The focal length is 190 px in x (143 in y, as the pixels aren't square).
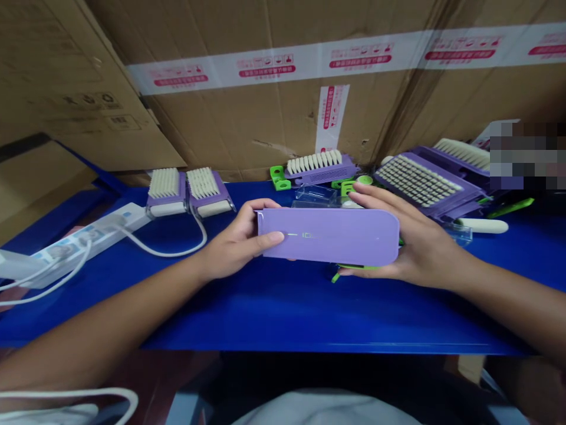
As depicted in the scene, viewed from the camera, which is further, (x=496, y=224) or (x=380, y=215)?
(x=496, y=224)

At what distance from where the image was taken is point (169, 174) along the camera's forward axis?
0.394 metres

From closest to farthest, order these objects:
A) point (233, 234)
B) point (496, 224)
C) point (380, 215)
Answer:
point (380, 215) < point (233, 234) < point (496, 224)

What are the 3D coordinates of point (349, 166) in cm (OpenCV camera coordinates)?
(12.9, -11.9, 36.5)

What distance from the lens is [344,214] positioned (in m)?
0.185

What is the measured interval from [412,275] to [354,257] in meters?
0.059

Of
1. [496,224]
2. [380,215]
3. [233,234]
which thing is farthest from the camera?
[496,224]

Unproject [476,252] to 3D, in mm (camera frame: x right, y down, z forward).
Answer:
(315, 86, 317)

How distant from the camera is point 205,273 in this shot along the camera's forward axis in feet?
0.645

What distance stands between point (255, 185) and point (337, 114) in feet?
0.787

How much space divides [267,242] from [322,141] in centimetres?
31.5

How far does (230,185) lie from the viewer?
0.438m

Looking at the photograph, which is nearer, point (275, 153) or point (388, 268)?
point (388, 268)

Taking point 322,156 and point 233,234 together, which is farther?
point 322,156

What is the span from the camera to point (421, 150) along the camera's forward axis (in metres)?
0.355

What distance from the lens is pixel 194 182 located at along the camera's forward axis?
0.367 meters

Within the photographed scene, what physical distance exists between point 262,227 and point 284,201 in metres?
0.182

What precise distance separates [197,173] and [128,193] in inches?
9.05

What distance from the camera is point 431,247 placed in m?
0.170

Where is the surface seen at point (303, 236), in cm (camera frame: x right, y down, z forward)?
(2.2, 3.3, 19.7)

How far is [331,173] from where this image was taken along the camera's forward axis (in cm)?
37.3

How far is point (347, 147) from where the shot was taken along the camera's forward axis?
0.393 m

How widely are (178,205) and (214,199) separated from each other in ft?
0.235
